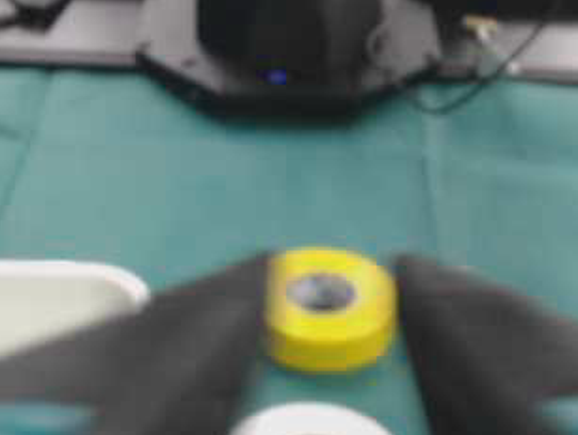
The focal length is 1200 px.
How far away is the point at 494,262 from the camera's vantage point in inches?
25.06

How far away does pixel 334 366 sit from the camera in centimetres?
55.0

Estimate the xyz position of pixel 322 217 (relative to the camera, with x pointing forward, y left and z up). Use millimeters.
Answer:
(666, -19, 0)

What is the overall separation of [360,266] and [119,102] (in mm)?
244

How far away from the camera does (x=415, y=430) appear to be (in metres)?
0.524

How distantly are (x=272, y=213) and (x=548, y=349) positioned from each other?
1.779 ft

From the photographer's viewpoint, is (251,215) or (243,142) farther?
(243,142)

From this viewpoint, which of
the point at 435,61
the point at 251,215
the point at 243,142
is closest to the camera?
the point at 251,215

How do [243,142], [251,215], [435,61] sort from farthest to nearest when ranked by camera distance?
[435,61] → [243,142] → [251,215]

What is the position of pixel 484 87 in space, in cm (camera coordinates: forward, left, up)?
(76.9, -12.6, 8.3)

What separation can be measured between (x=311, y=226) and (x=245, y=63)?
0.167 meters

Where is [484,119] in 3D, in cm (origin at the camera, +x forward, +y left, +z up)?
(76.9, -12.6, 6.3)

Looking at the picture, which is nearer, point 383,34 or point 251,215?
point 251,215

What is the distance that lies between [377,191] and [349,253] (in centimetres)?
6.7

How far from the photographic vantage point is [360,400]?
0.538 metres

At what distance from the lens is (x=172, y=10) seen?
849 mm

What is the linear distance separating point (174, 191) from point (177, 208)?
0.019m

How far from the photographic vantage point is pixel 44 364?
118mm

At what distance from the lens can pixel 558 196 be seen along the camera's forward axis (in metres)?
0.694

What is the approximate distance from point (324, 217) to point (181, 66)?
172 mm

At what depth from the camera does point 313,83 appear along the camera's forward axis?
766mm

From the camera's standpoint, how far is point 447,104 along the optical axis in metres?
0.782

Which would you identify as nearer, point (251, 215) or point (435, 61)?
point (251, 215)
